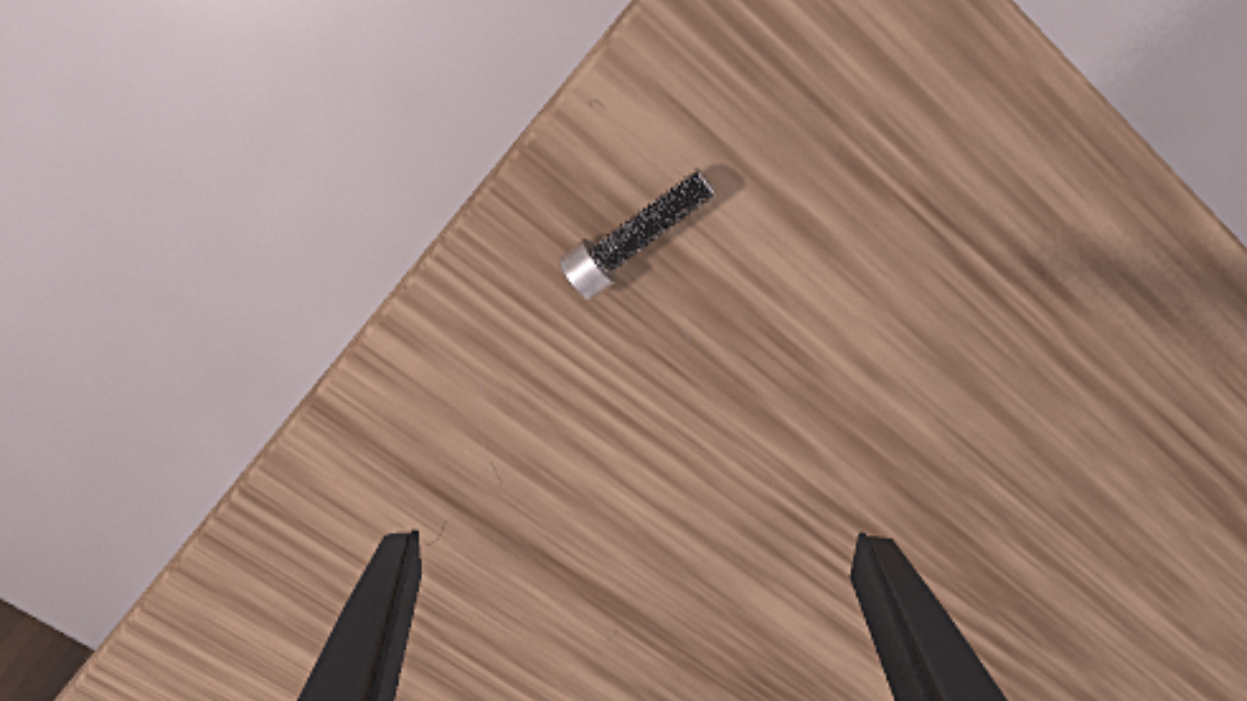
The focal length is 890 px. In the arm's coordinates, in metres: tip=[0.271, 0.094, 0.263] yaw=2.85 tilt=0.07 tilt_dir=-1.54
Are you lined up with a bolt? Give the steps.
Bolt: pixel (631, 237)
Going straight down, the gripper lands at: (617, 199)
Error right in the picture: about 0.005 m
Error up in the picture: about -0.008 m
Picture right, in the arm's axes = (cos(yaw), sin(yaw)) = (cos(2.85), sin(2.85)) = (-0.958, 0.287)
Picture up, in the arm's axes = (-sin(yaw), cos(yaw)) = (-0.287, -0.958)
Move = error right * picture right + error up * picture up = 0.005 * (-0.958, 0.287) + (-0.008) * (-0.287, -0.958) = (-0.002, 0.009) m
New position = tip + move = (0.271, 0.094) + (-0.002, 0.009) = (0.269, 0.103) m
Length of the move = sqrt((-0.002)^2 + 0.009^2) = 0.009 m
Lined up (within 0.02 m)? 0.009 < 0.02, so yes
